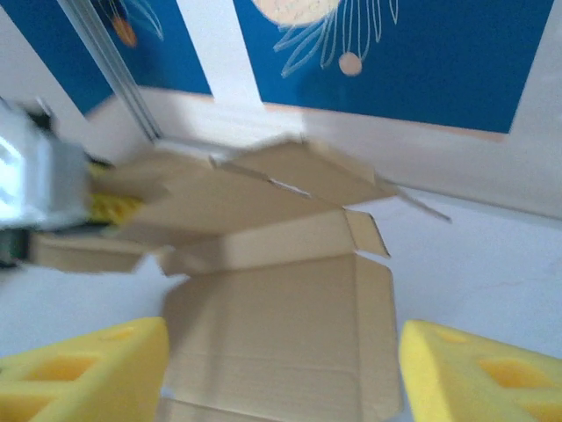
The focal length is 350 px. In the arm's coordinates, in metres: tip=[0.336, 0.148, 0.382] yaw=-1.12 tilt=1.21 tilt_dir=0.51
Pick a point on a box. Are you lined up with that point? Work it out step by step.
Box: at (282, 324)
Spot straight below the gripper: below the picture
Offset right in the picture: about -0.042 m
Offset up in the picture: about 0.122 m
Picture right, in the arm's axes = (cos(yaw), sin(yaw)) = (cos(-1.12), sin(-1.12)) = (0.436, -0.900)
Picture up, in the arm's axes = (-sin(yaw), cos(yaw)) = (0.900, 0.436)
Move = offset right * picture right + offset up * picture up = -0.042 * (0.436, -0.900) + 0.122 * (0.900, 0.436) = (0.091, 0.091) m
New position = tip + move = (0.336, 0.148) + (0.091, 0.091) = (0.427, 0.239) m
Distance to move = sqrt(0.091^2 + 0.091^2) = 0.129 m
Lined up (within 0.02 m)? 0.129 >= 0.02, so no
